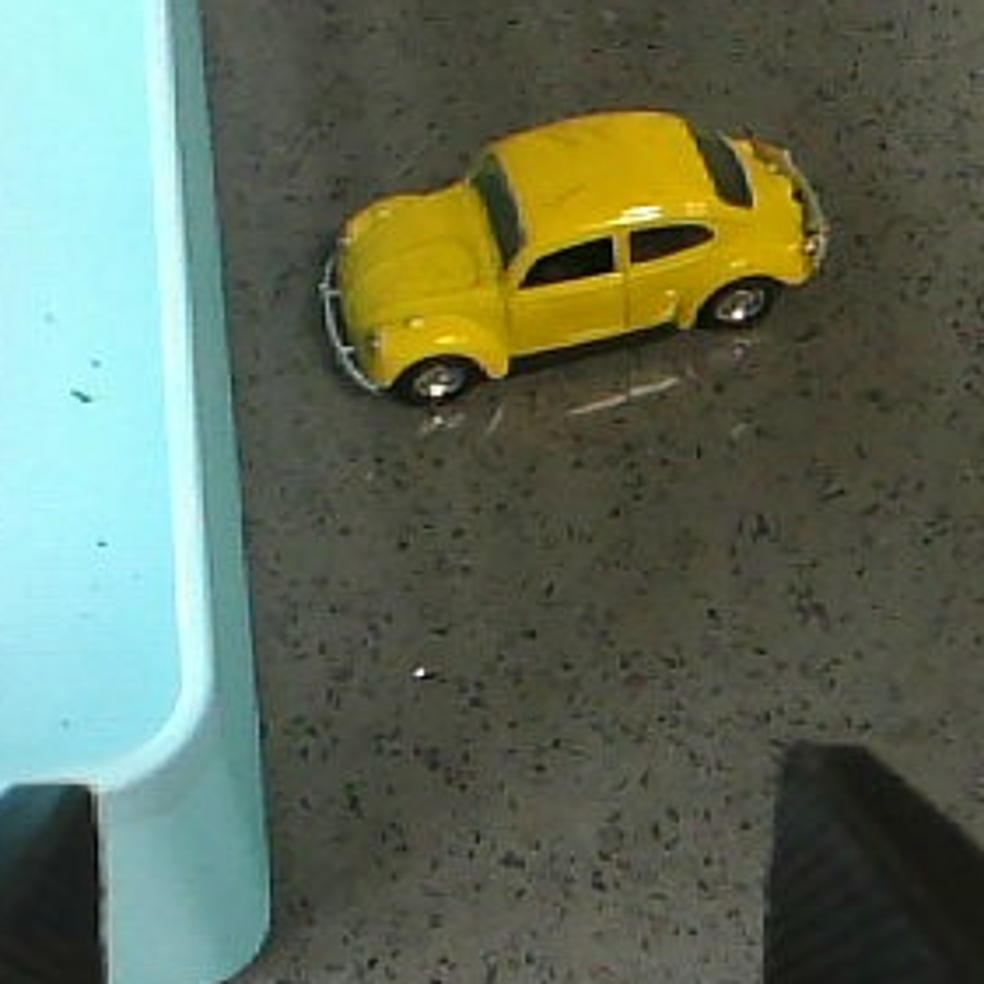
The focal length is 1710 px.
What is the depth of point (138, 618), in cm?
35.3
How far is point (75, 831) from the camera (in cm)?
10.6
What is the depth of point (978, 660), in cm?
33.5
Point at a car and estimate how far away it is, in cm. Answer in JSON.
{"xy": [607, 225], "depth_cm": 35.8}
